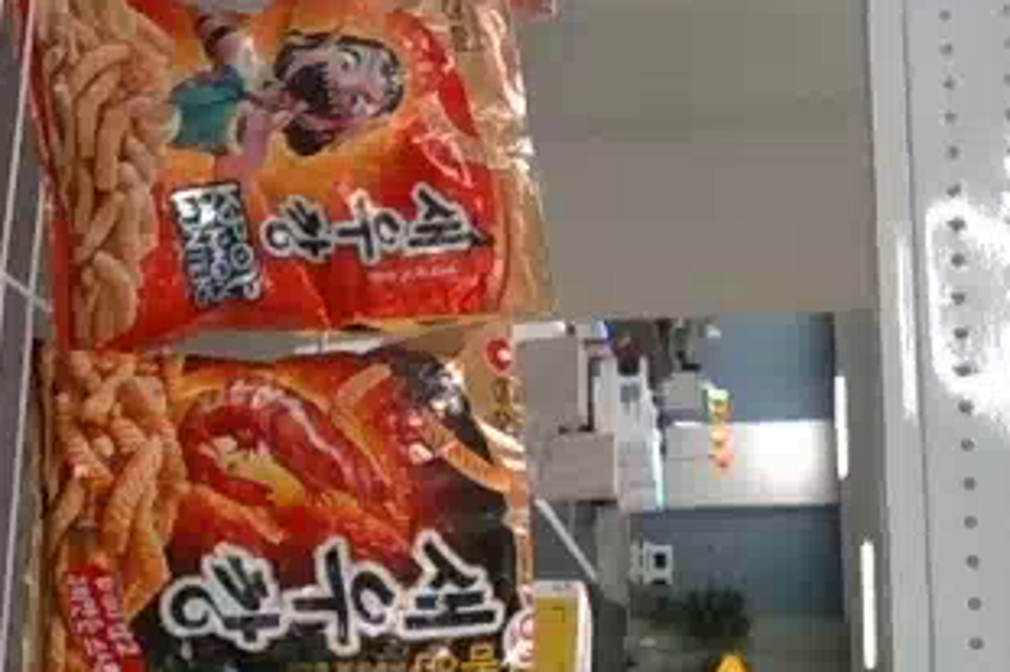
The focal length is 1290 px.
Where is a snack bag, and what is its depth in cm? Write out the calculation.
Position in the image: (287, 530)
Edge pixels: (34, 548), (527, 521)
Size in pixels = sqrt((527 - 34)^2 + (548 - 521)^2) = 494 px
Actual size: about 19.8 cm
Depth = focal length * actual size / size in pixels = 1290 * 19.8 / 494 = 51.7 cm
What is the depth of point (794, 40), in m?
1.622
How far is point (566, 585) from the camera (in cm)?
496.1
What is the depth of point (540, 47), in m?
1.695
